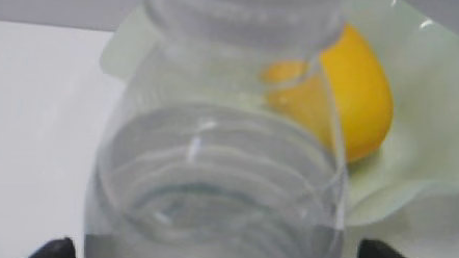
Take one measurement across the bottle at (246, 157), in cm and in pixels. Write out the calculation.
True size ≈ 13.2 cm
Opposite edges: (100, 147), (344, 165)
Size in the image = √((344 − 100)² + (165 − 147)²) = 245 px
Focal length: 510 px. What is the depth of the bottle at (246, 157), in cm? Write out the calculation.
Depth = focal length × true size ÷ size in the image = 510 × 13.2 ÷ 245 = 27.5 cm
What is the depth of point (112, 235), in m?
0.231
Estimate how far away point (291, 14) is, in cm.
33.1
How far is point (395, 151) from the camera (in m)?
0.287
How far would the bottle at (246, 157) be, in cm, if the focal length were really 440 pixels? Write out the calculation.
Depth = focal length × true size ÷ size in the image = 440 × 13.2 ÷ 245 = 23.7 cm
